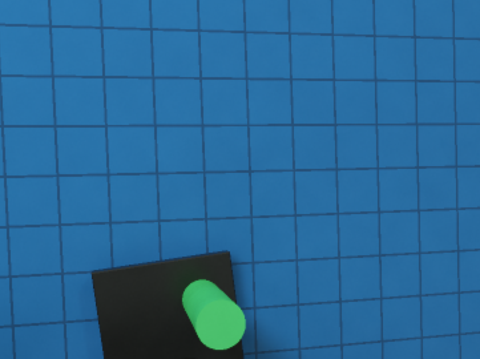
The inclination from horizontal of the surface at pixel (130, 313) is 0 degrees.
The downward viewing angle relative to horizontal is 78 degrees.
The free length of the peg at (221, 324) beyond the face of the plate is 5 cm.
